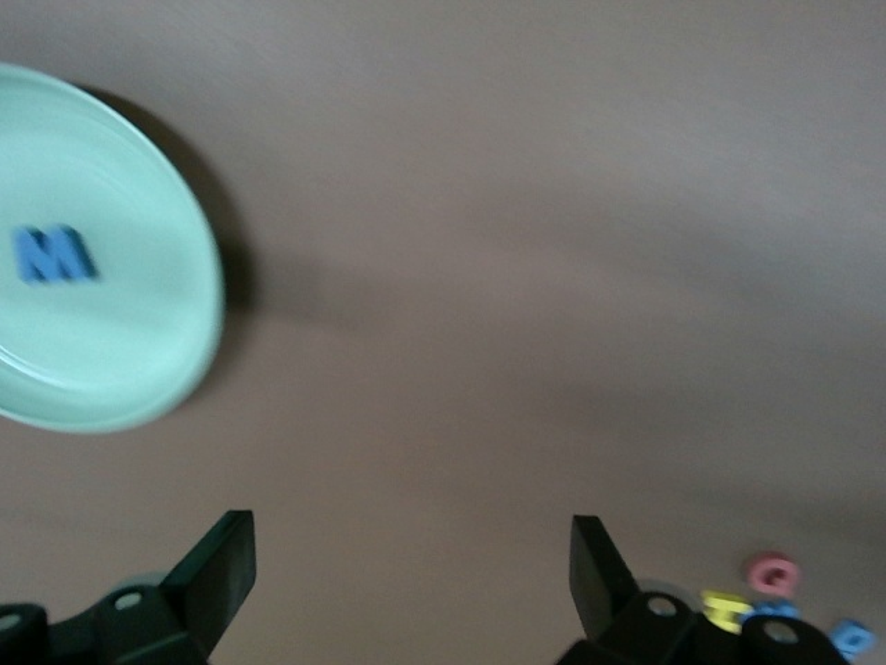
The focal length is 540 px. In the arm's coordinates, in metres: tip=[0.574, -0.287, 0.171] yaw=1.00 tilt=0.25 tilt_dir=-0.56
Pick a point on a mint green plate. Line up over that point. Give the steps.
Mint green plate: pixel (103, 352)
Where the gripper would land: (429, 342)
Gap right in the image ≈ -0.201 m
Gap up in the image ≈ 0.000 m
Image right, in the arm's axes = (cos(yaw), sin(yaw)) = (cos(1.00), sin(1.00)) = (0.540, 0.841)
Image up, in the arm's axes = (-sin(yaw), cos(yaw)) = (-0.841, 0.540)
Move = gap right × image right + gap up × image up = -0.201 × (0.540, 0.841) + 0.000 × (-0.841, 0.540) = (-0.109, -0.169) m
Target = tip + move = (0.574, -0.287) + (-0.109, -0.169) = (0.465, -0.456) m
Distance to move = √((-0.109)² + (-0.169)²) = 0.201 m
Lined up before moving (within 0.02 m)? 0.201 ≥ 0.02, so no
